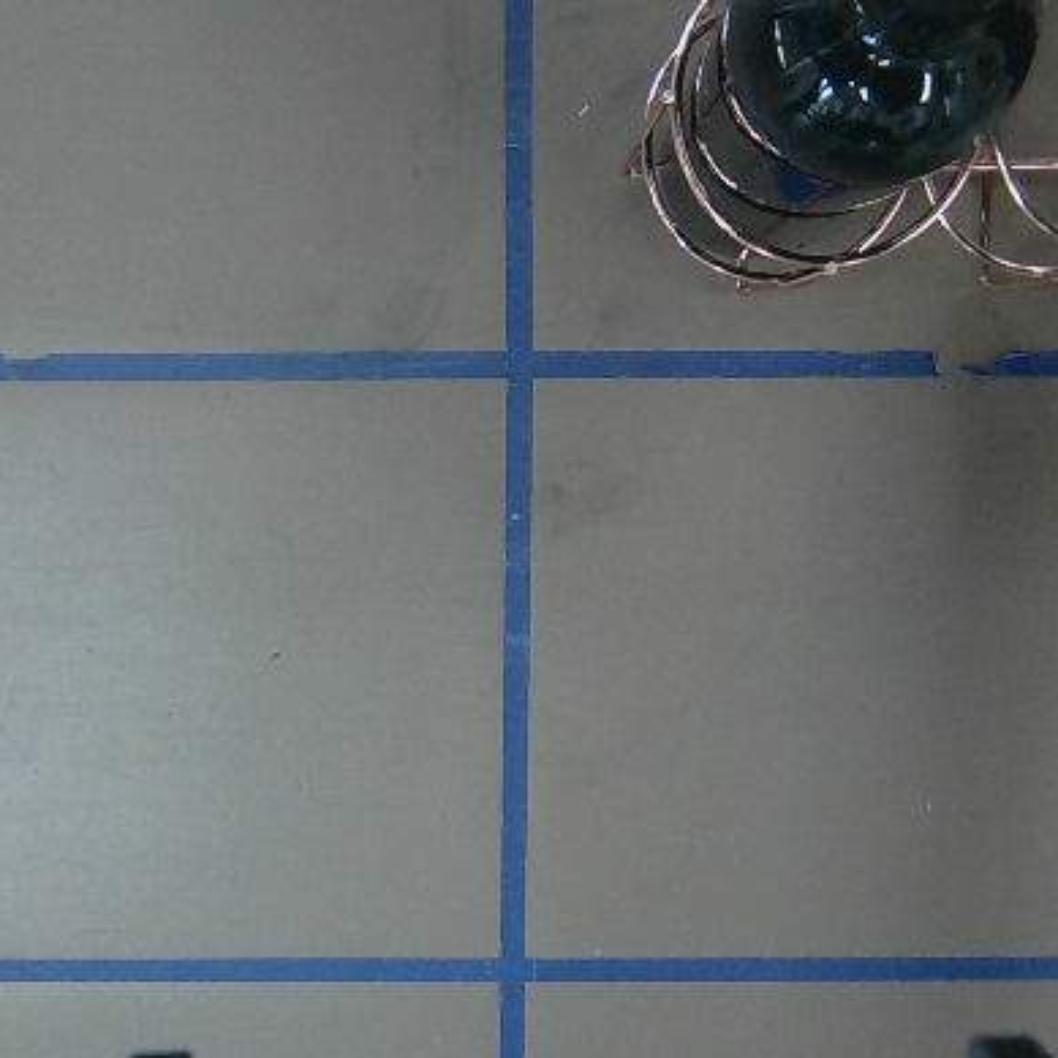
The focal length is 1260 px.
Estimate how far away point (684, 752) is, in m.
0.490
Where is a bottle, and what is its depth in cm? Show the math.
Location: (868, 63)
Edges: (727, 72), (1026, 72)
Size in pixels = 1026 - 727 = 299 px
Real size ≈ 6.7 cm
Distance = focal length * real size / size in pixels = 1260 * 6.7 / 299 = 28.2 cm
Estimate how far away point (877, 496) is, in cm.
47.2
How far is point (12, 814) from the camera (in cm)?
49.6
